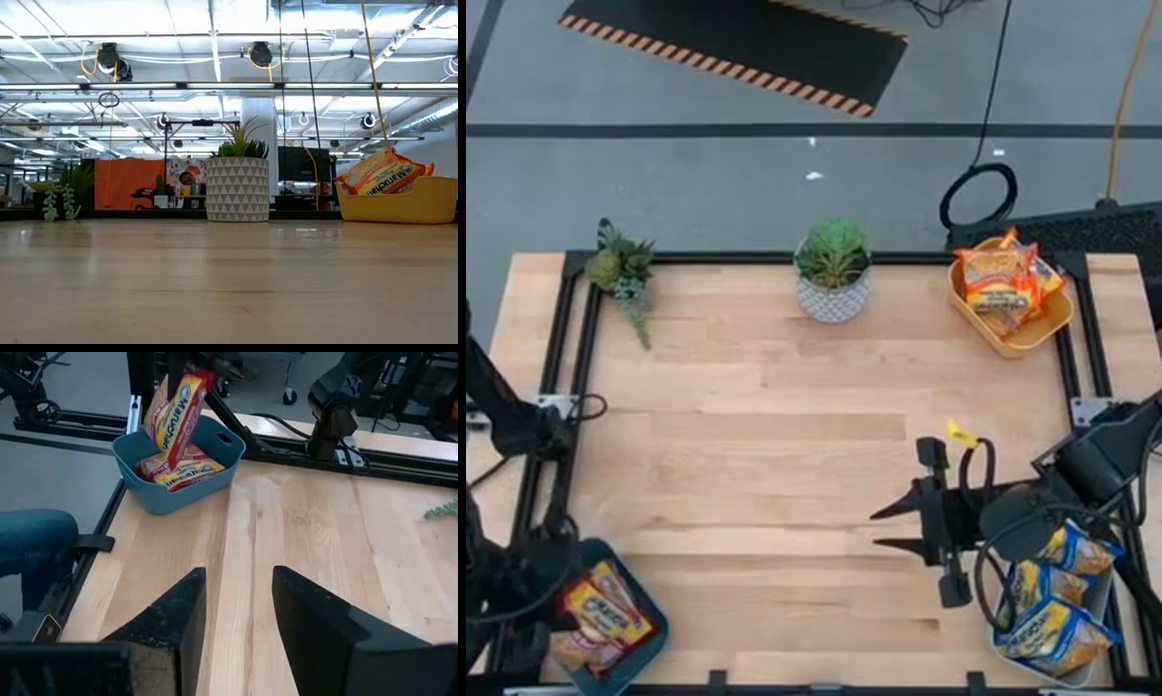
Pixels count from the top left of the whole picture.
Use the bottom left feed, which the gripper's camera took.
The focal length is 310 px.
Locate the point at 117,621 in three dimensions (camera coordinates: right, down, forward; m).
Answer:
(-0.138, 0.122, 0.373)

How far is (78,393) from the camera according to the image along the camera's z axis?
8.064ft

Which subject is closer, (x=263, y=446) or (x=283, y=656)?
(x=283, y=656)

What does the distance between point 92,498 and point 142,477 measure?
1.32 m

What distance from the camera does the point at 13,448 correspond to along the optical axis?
1.92m

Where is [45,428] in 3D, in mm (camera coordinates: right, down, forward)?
(-386, -200, 622)

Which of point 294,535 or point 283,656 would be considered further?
point 294,535

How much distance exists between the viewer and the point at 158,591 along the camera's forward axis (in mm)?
410

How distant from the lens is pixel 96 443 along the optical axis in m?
2.04

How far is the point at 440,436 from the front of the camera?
254.6 cm

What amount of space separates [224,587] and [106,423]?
0.45 meters

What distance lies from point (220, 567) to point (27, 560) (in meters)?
0.55

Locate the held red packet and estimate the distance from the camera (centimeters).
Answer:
(176, 412), 44.7 centimeters

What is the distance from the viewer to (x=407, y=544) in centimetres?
52.6

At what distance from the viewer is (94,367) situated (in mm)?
2826

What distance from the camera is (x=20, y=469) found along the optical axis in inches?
70.02

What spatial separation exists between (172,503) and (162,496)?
0.091ft

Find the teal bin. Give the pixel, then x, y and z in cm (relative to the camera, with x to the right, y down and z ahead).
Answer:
(221, 469), at (-1.4, -9.6, 55.1)

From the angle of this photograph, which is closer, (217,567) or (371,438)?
(217,567)
